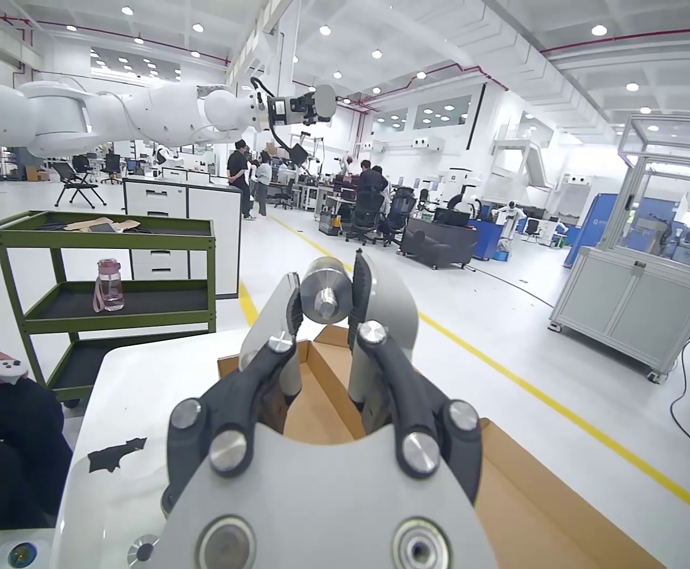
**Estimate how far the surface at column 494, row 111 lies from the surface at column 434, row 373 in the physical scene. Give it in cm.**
525.0 centimeters.

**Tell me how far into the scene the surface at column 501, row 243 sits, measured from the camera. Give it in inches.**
162.8 inches.

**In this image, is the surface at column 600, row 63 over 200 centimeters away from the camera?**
Yes.

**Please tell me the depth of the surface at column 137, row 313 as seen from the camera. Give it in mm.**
1011 millimeters.

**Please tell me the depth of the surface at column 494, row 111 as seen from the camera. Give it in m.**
4.526 meters.

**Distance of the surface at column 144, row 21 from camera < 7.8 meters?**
Yes.

